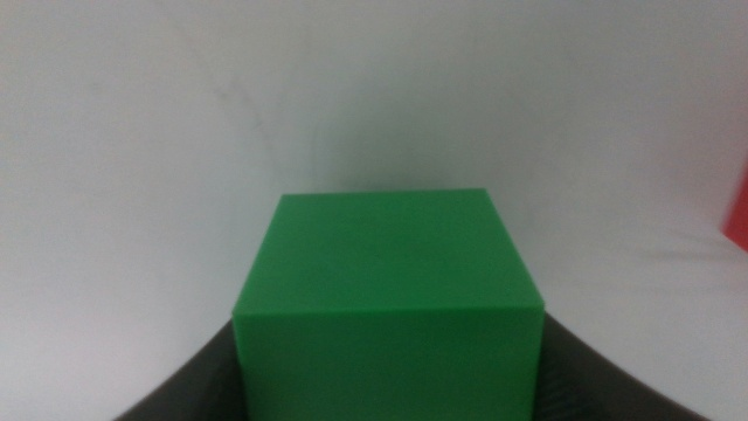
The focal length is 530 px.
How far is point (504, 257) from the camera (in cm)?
9.7
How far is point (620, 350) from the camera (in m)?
0.166
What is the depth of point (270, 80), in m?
0.134
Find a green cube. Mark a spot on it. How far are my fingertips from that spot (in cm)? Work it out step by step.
Where the fingertips would meet: pixel (396, 340), depth ≈ 11.9 cm
Green cube: pixel (388, 310), depth ≈ 8.1 cm
Ahead = object depth − fingertip depth = 8.1 − 11.9 = -3.8 cm
Right of the fingertips ≈ -0.2 cm
Down from the fingertips ≈ -1.4 cm
Distance = √(ahead² + right² + down²) = √((-3.8)² + (-0.2)² + (-1.4)²) = 4.1 cm
